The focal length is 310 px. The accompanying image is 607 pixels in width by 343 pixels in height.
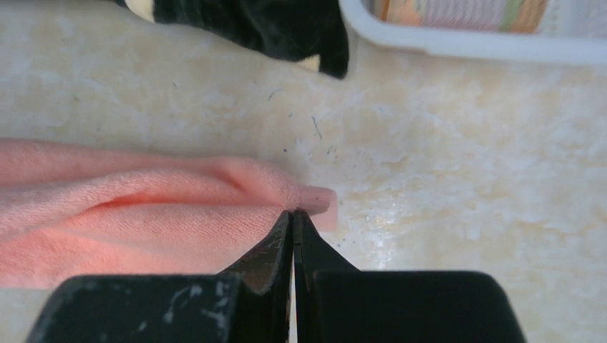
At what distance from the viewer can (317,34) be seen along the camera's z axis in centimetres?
27.1

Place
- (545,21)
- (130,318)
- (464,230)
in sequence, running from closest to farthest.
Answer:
(130,318)
(545,21)
(464,230)

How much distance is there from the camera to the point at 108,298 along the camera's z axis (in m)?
0.032

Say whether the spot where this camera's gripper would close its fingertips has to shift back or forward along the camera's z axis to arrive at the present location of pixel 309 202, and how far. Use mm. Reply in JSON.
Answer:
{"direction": "forward", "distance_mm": 19}

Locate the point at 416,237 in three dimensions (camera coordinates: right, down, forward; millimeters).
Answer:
(112, 64, 306)

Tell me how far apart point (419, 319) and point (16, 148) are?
0.989 feet

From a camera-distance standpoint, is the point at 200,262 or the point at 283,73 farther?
the point at 283,73

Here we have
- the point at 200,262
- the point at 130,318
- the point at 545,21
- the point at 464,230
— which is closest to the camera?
the point at 130,318

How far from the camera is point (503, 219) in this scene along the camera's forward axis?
303 mm

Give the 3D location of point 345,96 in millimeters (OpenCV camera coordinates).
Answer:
(42, -77, 310)

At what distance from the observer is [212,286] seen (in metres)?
0.033

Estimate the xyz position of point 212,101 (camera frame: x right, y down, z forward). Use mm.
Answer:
(-93, -74, 315)

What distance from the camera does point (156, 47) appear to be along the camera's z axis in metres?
0.318

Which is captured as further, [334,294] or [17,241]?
[17,241]

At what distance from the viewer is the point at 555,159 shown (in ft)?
0.989

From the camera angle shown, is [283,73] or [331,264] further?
[283,73]

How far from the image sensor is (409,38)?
0.673 feet

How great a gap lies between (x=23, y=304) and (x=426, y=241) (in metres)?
0.422

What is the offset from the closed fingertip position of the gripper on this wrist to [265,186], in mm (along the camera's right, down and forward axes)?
(-18, -13, 32)

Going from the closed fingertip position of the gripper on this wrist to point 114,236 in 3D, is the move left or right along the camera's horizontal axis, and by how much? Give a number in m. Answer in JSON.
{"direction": "left", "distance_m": 0.111}

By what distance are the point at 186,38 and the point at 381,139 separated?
22.5cm

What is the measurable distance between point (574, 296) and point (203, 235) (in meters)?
0.356

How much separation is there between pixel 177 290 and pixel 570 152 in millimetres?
387

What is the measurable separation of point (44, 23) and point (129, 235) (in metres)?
0.294

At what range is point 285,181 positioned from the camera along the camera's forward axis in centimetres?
17.9

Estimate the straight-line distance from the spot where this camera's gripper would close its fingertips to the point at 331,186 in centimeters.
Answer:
16.4

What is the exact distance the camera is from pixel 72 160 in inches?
9.18
